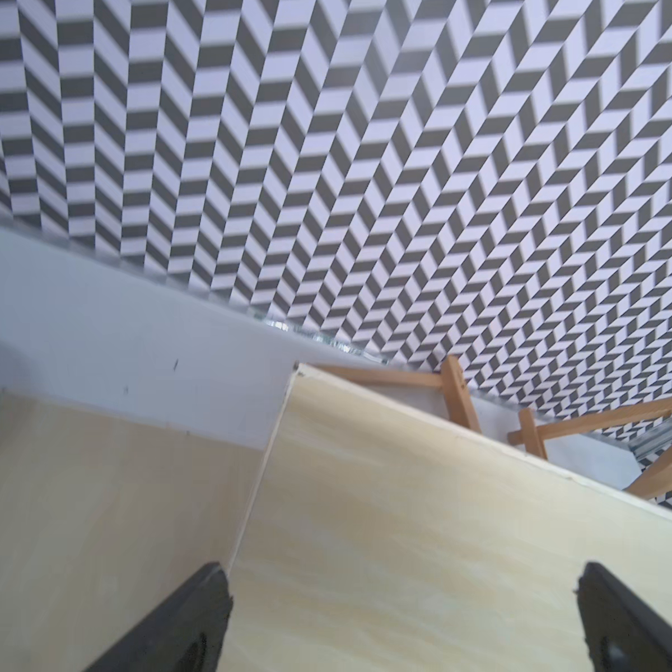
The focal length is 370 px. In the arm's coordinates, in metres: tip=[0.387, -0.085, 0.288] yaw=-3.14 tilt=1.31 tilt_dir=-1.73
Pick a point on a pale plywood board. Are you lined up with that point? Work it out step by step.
Pale plywood board: at (37, 556)
Spot straight below the gripper: below the image
Offset right in the image: about -0.120 m
Offset up in the image: about 0.064 m
Image right, in the arm's axes = (cos(yaw), sin(yaw)) = (cos(-3.14), sin(-3.14)) = (-1.000, -0.002)
Image up, in the arm's axes = (-sin(yaw), cos(yaw)) = (0.002, -1.000)
Move = offset right * image right + offset up * image up = -0.120 * (-1.000, -0.002) + 0.064 * (0.002, -1.000) = (0.120, -0.064) m
Target = tip + move = (0.387, -0.085) + (0.120, -0.064) = (0.507, -0.149) m
Length of the move = sqrt(0.120^2 + (-0.064)^2) = 0.136 m
Lined up (within 0.02 m)? 0.136 >= 0.02, so no
